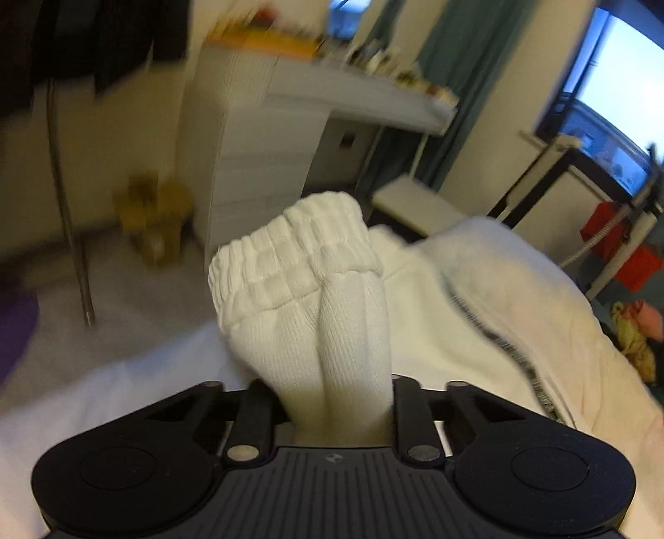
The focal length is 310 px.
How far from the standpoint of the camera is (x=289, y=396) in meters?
0.09

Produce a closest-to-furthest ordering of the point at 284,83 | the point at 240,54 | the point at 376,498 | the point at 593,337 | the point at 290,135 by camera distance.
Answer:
1. the point at 376,498
2. the point at 593,337
3. the point at 240,54
4. the point at 284,83
5. the point at 290,135

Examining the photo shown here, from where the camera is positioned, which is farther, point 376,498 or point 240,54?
point 240,54

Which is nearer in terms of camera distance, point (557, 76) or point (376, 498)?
point (376, 498)

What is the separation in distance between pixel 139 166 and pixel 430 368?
1.27m

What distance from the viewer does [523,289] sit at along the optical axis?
1.216 ft

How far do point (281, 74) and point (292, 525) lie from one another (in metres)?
1.00

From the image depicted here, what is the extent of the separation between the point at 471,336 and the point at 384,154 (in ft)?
5.48

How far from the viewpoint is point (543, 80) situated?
1080 mm

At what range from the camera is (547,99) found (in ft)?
3.66

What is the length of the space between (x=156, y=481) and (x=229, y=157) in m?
0.96

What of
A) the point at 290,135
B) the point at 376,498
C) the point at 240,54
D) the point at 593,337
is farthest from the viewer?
the point at 290,135

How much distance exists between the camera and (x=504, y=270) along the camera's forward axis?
39.1 centimetres

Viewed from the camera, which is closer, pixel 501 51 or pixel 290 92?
pixel 290 92

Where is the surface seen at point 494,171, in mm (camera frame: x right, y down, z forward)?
(885, -646, 1466)

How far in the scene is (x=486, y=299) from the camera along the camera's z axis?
32.6cm

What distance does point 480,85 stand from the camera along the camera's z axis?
1.27 meters

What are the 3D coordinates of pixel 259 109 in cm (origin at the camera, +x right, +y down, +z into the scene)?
(-21.9, -53.4, 80.4)

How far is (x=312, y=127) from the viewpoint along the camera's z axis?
0.99m

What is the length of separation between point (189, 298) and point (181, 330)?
146 mm

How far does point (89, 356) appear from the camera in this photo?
0.77m

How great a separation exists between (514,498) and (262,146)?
103.1 centimetres

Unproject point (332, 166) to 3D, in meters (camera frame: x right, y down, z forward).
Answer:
(-0.002, -0.734, 1.780)
